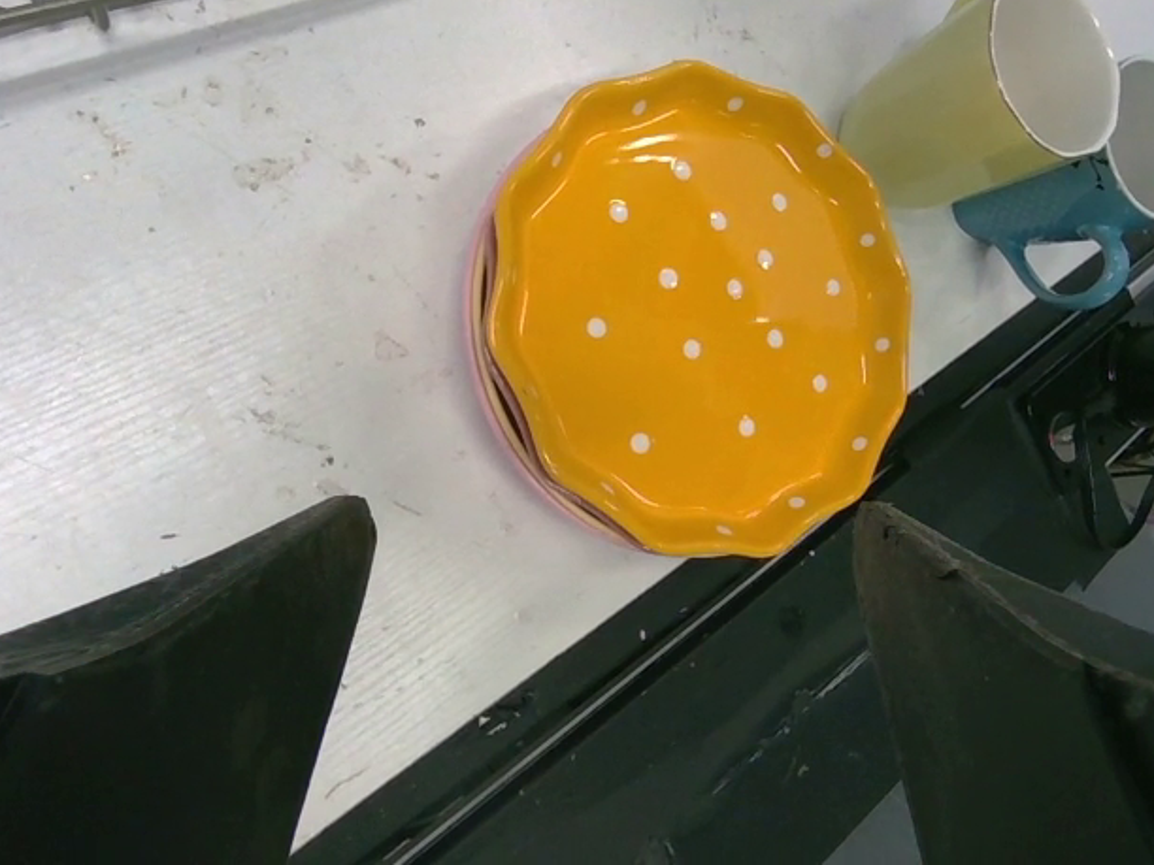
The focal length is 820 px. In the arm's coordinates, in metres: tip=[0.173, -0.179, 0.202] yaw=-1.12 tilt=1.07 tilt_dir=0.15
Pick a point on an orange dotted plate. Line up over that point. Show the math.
Orange dotted plate: at (700, 298)
Spot straight below the gripper: (395, 509)
Error right in the image: about 0.109 m
Error up in the image: about 0.087 m
Image right, in the arm's axes = (cos(yaw), sin(yaw)) = (cos(-1.12), sin(-1.12)) = (0.436, -0.900)
Image up, in the arm's axes = (-sin(yaw), cos(yaw)) = (0.900, 0.436)
Move = error right * image right + error up * image up = 0.109 * (0.436, -0.900) + 0.087 * (0.900, 0.436) = (0.126, -0.060) m
New position = tip + move = (0.173, -0.179) + (0.126, -0.060) = (0.299, -0.239) m
Distance to move = sqrt(0.126^2 + (-0.060)^2) = 0.140 m
Already lined up (within 0.02 m)? 0.140 >= 0.02, so no
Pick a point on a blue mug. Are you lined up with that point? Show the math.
Blue mug: at (1128, 187)
Spot straight below the gripper: (395, 509)
Error right in the image: about 0.332 m
Error up in the image: about 0.163 m
Image right, in the arm's axes = (cos(yaw), sin(yaw)) = (cos(-1.12), sin(-1.12)) = (0.436, -0.900)
Image up, in the arm's axes = (-sin(yaw), cos(yaw)) = (0.900, 0.436)
Move = error right * image right + error up * image up = 0.332 * (0.436, -0.900) + 0.163 * (0.900, 0.436) = (0.291, -0.228) m
New position = tip + move = (0.173, -0.179) + (0.291, -0.228) = (0.464, -0.407) m
Distance to move = sqrt(0.291^2 + (-0.228)^2) = 0.370 m
Lined up (within 0.02 m)? 0.370 >= 0.02, so no
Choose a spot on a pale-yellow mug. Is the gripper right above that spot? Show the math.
Pale-yellow mug: at (990, 106)
Spot straight below the gripper: (395, 509)
Error right in the image: about 0.212 m
Error up in the image: about 0.170 m
Image right, in the arm's axes = (cos(yaw), sin(yaw)) = (cos(-1.12), sin(-1.12)) = (0.436, -0.900)
Image up, in the arm's axes = (-sin(yaw), cos(yaw)) = (0.900, 0.436)
Move = error right * image right + error up * image up = 0.212 * (0.436, -0.900) + 0.170 * (0.900, 0.436) = (0.245, -0.117) m
New position = tip + move = (0.173, -0.179) + (0.245, -0.117) = (0.418, -0.296) m
Distance to move = sqrt(0.245^2 + (-0.117)^2) = 0.272 m
Lined up (within 0.02 m)? 0.272 >= 0.02, so no
